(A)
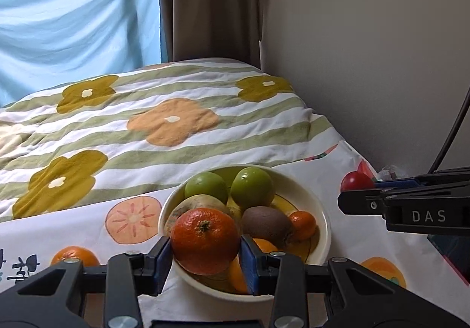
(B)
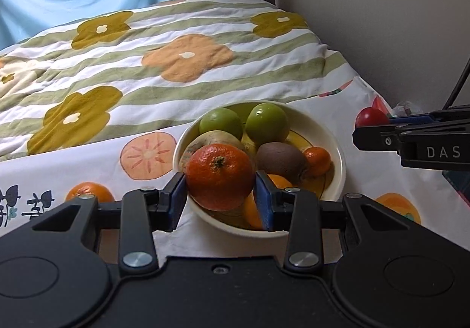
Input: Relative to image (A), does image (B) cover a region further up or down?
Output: Down
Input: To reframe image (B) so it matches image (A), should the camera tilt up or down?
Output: Up
